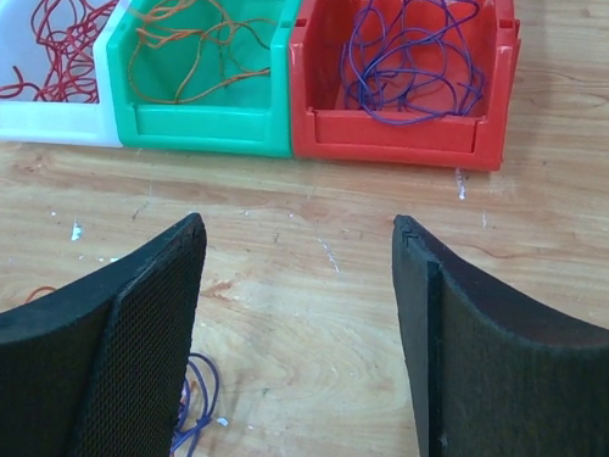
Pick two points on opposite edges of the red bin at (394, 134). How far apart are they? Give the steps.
True size: about 12.0 cm
Edge pixels: (294, 33), (518, 33)
Size in pixels = 518 - 294 = 224 px
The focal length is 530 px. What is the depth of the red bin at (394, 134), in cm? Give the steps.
Depth = focal length * true size / size in pixels = 530 * 12.0 / 224 = 28.4 cm
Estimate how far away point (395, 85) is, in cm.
36.3
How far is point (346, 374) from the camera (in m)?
0.266
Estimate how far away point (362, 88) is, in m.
0.359
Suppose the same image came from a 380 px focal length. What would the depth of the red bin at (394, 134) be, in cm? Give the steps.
Depth = focal length * true size / size in pixels = 380 * 12.0 / 224 = 20.4 cm
